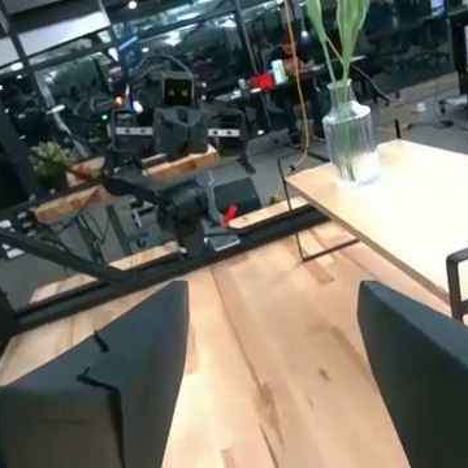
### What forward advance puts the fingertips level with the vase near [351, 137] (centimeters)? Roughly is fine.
43 centimeters.

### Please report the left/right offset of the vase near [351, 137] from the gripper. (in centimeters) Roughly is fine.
12 centimeters to the right.

